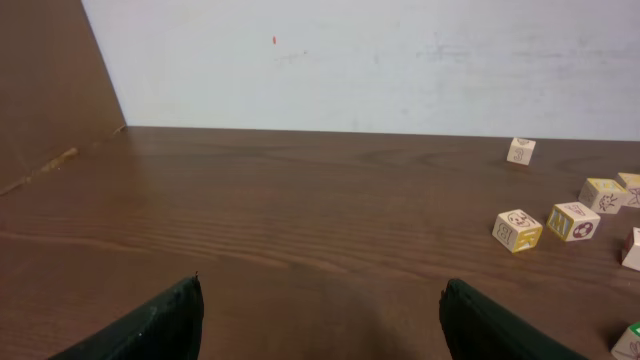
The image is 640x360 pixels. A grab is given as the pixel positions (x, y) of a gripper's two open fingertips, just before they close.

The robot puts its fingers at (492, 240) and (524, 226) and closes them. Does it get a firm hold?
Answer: Yes

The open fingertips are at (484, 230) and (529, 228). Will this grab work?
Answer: Yes

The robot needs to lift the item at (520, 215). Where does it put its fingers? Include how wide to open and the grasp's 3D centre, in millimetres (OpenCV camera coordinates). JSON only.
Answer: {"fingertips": [[484, 216], [546, 262]], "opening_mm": 79, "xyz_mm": [203, 61, 343]}

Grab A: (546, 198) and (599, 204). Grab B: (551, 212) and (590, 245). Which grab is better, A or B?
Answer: B

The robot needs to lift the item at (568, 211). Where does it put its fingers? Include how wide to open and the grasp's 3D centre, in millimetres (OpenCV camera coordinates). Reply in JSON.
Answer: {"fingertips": [[542, 207], [589, 252]], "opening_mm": 77, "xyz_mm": [265, 52, 352]}

